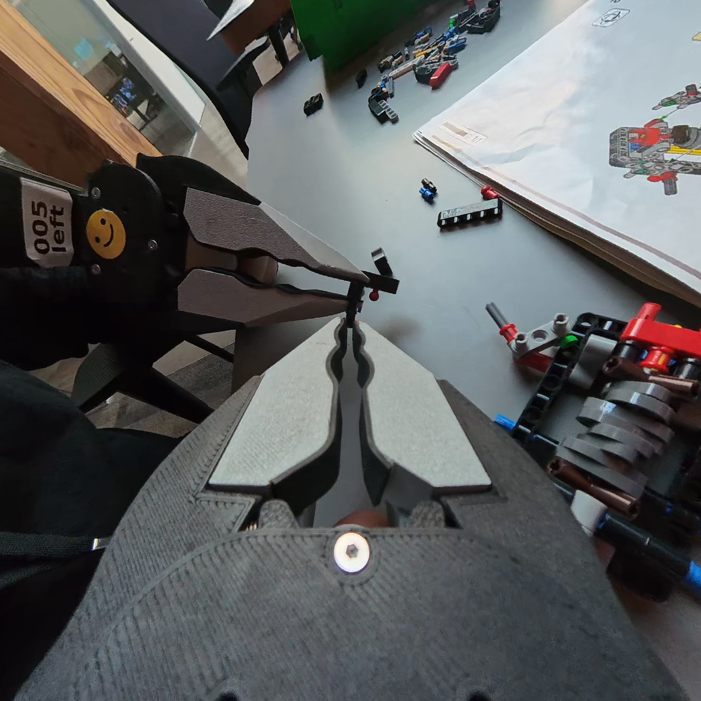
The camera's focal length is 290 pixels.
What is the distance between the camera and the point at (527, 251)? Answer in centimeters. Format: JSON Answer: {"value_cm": 16.6}
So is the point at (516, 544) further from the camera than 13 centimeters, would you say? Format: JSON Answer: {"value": false}
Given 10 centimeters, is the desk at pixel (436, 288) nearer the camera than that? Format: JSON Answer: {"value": false}
